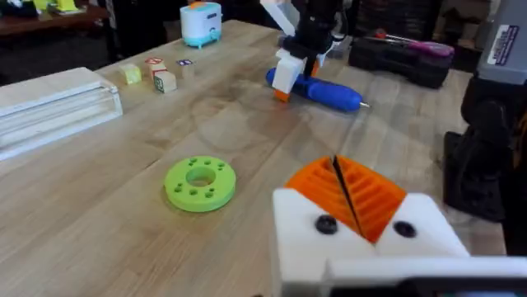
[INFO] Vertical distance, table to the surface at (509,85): 15 centimeters.
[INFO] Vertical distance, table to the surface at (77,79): 5 centimeters.
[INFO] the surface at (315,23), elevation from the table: 15 centimeters.
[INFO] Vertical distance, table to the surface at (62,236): 0 centimeters.
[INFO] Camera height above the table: 28 centimeters.
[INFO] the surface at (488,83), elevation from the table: 15 centimeters.
